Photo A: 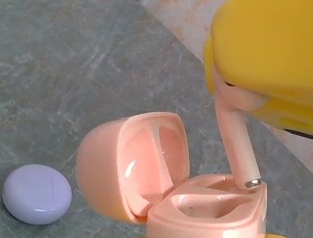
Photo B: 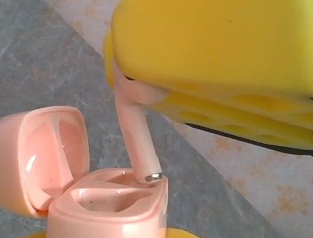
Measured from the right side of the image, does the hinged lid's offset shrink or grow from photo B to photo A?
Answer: shrink
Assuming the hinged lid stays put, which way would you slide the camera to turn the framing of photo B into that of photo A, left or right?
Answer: left
